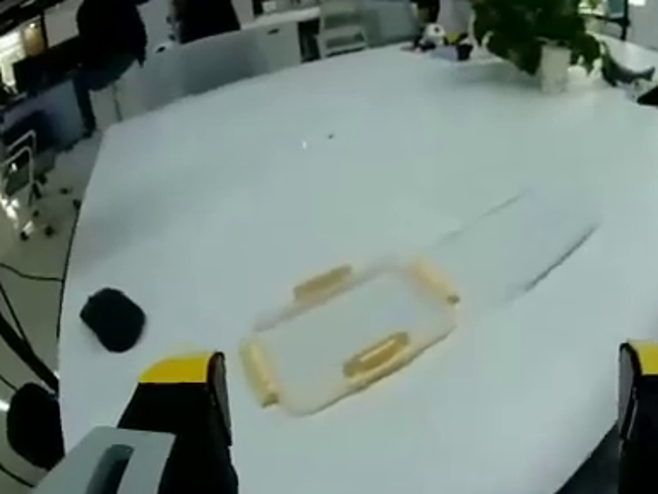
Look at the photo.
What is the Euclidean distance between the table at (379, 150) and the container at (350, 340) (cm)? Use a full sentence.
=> The Euclidean distance from the table at (379, 150) to the container at (350, 340) measures 35 cm.
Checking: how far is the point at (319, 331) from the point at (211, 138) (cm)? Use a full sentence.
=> The point at (319, 331) and the point at (211, 138) sit about 55 cm from each other.
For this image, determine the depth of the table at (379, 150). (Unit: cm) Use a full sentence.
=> The distance from the camera to the table at (379, 150) comes out to 57 cm.
